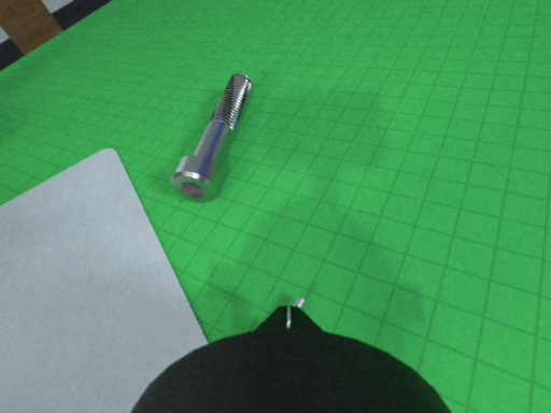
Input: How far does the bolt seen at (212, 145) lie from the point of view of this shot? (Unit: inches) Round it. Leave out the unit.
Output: 8
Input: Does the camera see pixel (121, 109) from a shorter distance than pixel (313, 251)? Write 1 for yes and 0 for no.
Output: 0
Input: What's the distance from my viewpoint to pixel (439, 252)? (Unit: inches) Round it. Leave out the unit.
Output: 6
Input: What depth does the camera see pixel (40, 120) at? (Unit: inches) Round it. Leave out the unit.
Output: 14
